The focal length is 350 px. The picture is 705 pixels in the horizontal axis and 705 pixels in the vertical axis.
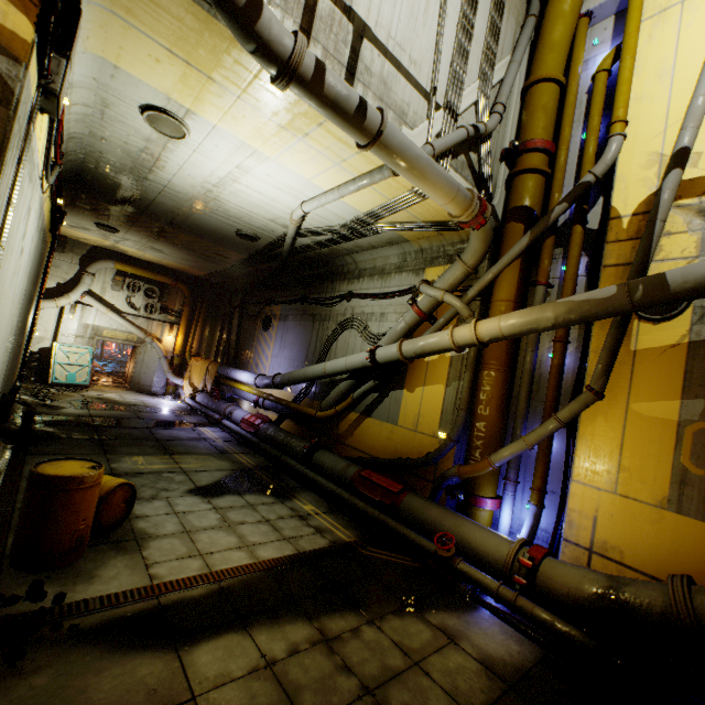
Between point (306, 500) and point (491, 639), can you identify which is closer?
point (491, 639)

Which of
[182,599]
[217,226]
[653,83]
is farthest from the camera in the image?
[217,226]

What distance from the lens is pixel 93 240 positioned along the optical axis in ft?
55.9

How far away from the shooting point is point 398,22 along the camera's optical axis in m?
6.03

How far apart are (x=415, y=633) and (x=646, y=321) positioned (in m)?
6.12

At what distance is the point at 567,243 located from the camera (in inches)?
302

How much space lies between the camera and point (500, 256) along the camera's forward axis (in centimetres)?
808

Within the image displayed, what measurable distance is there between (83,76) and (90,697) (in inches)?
325

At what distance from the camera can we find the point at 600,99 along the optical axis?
7.33 meters

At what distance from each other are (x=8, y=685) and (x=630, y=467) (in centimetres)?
811

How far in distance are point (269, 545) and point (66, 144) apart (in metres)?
9.54

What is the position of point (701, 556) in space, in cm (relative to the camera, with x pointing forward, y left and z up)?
(508, -503, -295)

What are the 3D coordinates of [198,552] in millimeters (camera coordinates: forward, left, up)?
(5426, 2365, -3077)

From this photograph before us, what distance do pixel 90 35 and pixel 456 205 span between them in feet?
20.2

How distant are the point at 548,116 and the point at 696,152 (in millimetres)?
3149

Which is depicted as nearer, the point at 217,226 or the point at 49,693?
the point at 49,693

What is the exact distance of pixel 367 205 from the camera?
8.44 m

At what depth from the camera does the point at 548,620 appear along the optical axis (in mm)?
4914

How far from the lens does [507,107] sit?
27.8 feet

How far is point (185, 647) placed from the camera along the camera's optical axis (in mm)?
3689

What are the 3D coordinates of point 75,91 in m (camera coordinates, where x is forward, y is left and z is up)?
(6.12, 4.81, 4.53)

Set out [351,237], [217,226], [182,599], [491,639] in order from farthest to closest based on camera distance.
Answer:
[217,226]
[351,237]
[491,639]
[182,599]

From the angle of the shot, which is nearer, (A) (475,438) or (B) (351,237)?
(A) (475,438)
